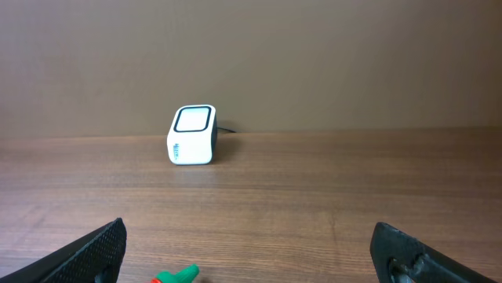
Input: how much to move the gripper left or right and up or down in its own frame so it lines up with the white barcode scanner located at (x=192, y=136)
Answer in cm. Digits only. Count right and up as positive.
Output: -11.2, -12.8
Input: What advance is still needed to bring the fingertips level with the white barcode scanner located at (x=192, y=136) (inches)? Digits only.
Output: 15.1
